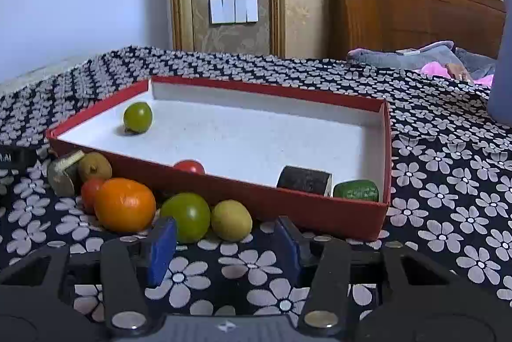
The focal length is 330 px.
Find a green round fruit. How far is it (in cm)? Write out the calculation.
Position in the image: (137, 117)
Endpoints: (138, 101), (138, 134)
Size in pixels = 134 - 101 = 33 px
Real size ≈ 3.7 cm
Distance = focal length * real size / size in pixels = 330 * 3.7 / 33 = 37.0 cm
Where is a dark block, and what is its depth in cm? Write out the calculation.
Position in the image: (304, 181)
Endpoints: (279, 175), (331, 185)
Size in pixels = sqrt((331 - 279)^2 + (185 - 175)^2) = 53 px
Real size ≈ 3.6 cm
Distance = focal length * real size / size in pixels = 330 * 3.6 / 53 = 22.4 cm
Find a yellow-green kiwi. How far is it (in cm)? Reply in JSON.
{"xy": [231, 220], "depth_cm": 20.7}
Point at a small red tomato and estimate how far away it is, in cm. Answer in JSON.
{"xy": [90, 192], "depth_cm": 23.4}
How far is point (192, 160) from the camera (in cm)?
26.3
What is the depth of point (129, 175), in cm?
26.7
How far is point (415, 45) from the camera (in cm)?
128.5
